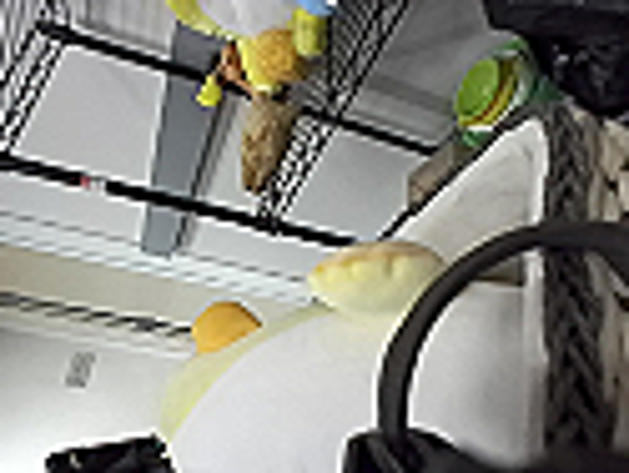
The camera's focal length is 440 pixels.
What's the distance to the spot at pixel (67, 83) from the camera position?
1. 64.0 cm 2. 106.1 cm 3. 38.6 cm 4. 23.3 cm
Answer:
2. 106.1 cm
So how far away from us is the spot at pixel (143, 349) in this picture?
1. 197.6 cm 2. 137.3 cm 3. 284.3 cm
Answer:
3. 284.3 cm
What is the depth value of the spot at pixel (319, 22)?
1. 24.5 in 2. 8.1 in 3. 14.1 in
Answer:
1. 24.5 in
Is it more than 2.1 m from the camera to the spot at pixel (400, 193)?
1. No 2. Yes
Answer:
1. No
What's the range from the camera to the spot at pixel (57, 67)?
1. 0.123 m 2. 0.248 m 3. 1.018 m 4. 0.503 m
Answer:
3. 1.018 m
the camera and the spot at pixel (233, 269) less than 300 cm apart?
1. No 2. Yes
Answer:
2. Yes
